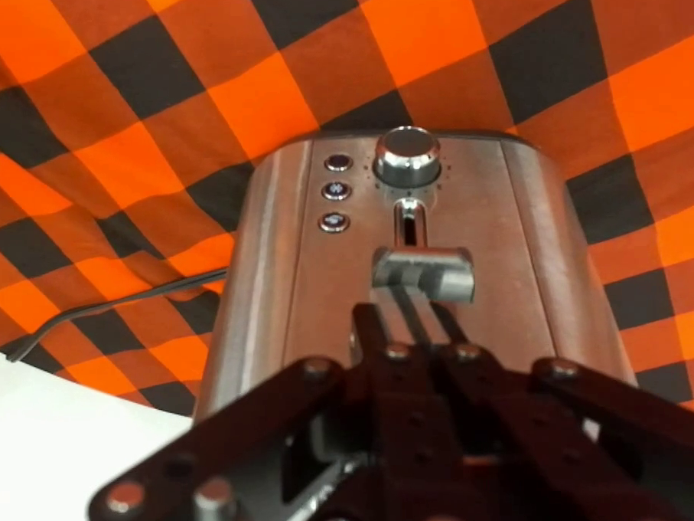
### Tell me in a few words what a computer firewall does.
Filters network traffic

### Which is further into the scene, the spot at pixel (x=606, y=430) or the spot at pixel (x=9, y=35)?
Probably the spot at pixel (x=9, y=35).

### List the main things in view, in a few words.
Toaster, power cord, checkered cloth, robot gripper

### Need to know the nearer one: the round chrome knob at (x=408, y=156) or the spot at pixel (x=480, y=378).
The spot at pixel (x=480, y=378) is closer.

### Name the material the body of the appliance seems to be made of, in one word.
Metal

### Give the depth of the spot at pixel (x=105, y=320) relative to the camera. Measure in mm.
That's 383 millimetres.

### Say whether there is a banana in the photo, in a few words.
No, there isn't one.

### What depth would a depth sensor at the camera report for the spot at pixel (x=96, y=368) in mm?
Maybe 422 millimetres.

